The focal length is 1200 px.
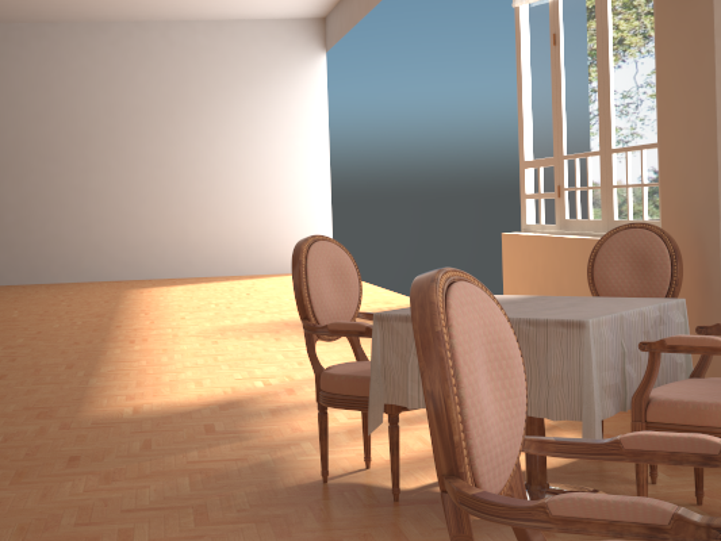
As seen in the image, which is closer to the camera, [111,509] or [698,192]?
[111,509]

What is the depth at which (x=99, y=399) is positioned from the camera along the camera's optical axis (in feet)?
22.0

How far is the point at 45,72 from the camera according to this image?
1807 centimetres

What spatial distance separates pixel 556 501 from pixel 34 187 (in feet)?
56.8

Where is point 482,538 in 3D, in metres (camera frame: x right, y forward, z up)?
(0.37, 3.75, -0.83)

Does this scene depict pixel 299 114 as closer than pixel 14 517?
No

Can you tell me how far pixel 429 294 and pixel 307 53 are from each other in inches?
677

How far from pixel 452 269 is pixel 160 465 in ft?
10.3

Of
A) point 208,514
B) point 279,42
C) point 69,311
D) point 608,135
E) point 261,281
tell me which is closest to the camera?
point 208,514

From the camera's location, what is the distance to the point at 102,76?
18.2m

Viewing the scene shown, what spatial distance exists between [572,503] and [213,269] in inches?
675

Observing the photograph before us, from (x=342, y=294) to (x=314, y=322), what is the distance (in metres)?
0.20

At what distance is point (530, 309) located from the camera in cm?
400

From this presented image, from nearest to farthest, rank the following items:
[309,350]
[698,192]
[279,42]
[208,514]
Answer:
[208,514]
[309,350]
[698,192]
[279,42]

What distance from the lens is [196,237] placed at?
18584 mm

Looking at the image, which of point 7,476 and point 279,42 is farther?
point 279,42

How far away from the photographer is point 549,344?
366 centimetres

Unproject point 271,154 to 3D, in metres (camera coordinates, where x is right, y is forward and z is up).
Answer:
(-1.40, 18.72, 1.81)

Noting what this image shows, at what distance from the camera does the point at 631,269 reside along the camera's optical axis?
15.9 ft

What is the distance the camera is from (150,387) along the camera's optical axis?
7.10 meters

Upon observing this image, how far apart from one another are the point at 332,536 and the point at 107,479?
49.5 inches

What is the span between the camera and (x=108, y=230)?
18.3 metres

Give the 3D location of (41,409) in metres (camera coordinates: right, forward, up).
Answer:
(-1.73, 6.42, -0.75)
